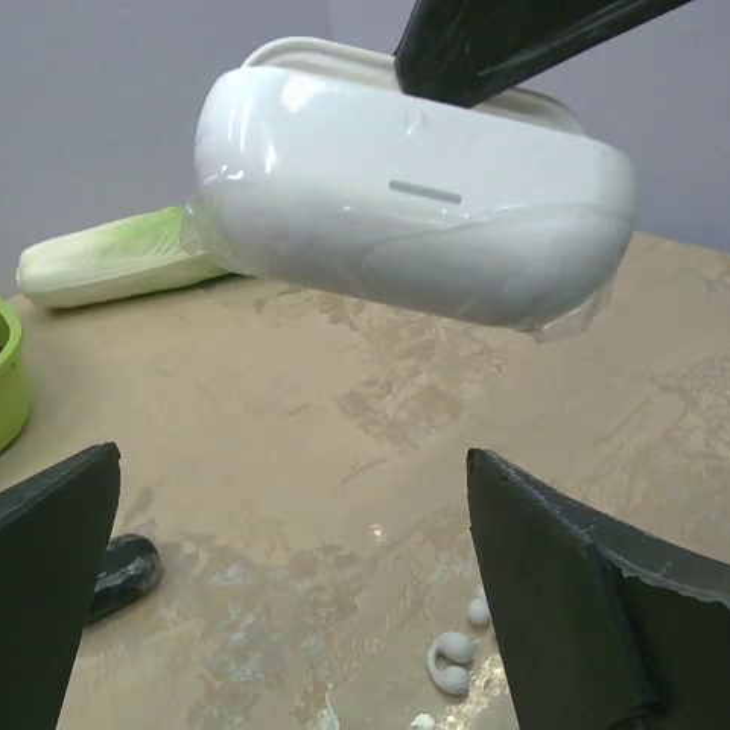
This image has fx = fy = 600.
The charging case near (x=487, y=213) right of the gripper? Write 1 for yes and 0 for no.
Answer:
1
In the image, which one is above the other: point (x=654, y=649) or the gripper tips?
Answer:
the gripper tips
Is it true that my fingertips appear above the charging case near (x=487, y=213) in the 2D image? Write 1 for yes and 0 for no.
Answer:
0
